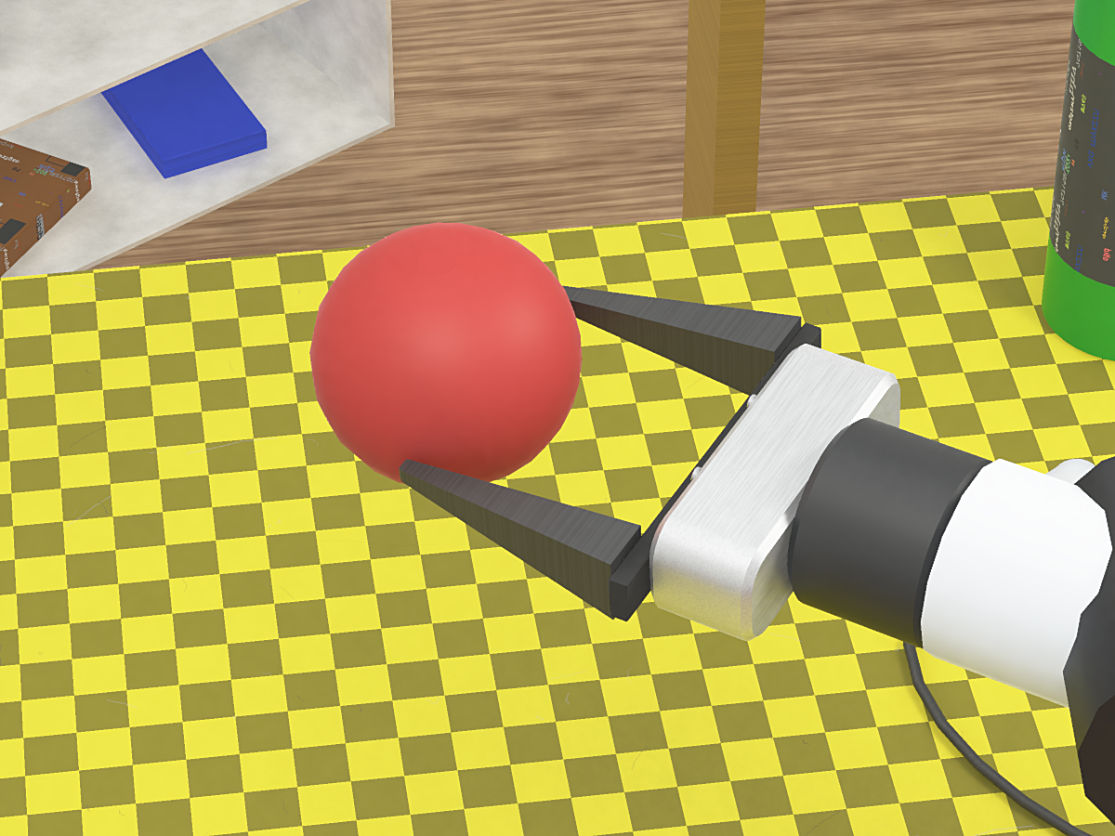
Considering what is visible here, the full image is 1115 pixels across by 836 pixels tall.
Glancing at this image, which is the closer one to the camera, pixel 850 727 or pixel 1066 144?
pixel 850 727

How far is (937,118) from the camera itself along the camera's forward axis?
3.278m

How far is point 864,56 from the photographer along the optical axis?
10.995ft

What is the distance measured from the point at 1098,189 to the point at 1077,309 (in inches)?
2.63

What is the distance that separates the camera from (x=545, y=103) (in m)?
3.294

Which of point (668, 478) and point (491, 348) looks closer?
point (491, 348)

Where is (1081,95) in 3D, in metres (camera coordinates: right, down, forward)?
(0.217, -0.134, 1.521)

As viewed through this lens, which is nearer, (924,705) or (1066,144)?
(924,705)

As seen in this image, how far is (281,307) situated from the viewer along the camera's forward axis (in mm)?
1617

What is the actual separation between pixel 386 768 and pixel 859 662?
19.3 cm

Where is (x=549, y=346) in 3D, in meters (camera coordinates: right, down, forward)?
(-0.002, -0.021, 1.078)

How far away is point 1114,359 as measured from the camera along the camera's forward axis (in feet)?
5.206

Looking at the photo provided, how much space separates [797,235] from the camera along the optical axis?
165.7 centimetres

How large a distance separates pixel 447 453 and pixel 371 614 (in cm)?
40.1

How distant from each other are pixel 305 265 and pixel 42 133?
5.436 feet

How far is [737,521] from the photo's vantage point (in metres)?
1.031

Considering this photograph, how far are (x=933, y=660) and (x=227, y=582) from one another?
0.934 feet

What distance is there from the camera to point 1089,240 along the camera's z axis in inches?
61.23

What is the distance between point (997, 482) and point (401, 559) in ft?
1.669

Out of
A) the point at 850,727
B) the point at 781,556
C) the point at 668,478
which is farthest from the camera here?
the point at 668,478

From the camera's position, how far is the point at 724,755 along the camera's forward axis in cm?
141.0

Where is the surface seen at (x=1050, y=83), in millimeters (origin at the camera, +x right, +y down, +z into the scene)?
(445, -302, 3320)

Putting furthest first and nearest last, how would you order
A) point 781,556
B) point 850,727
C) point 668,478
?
point 668,478 → point 850,727 → point 781,556
